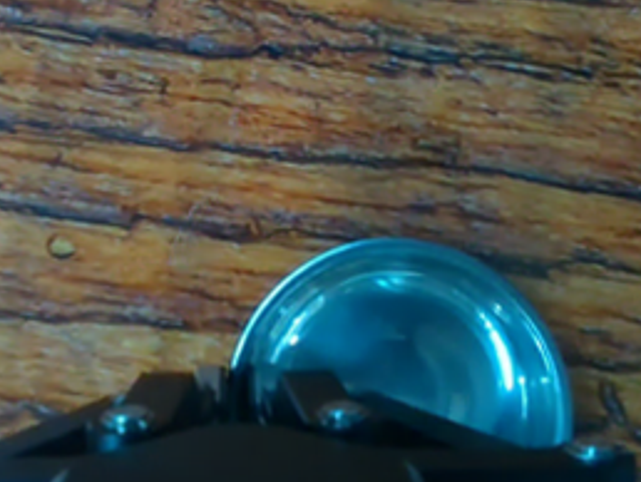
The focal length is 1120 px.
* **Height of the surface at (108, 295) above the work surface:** 0 cm.
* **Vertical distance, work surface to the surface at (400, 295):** 3 cm.
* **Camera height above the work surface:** 28 cm.
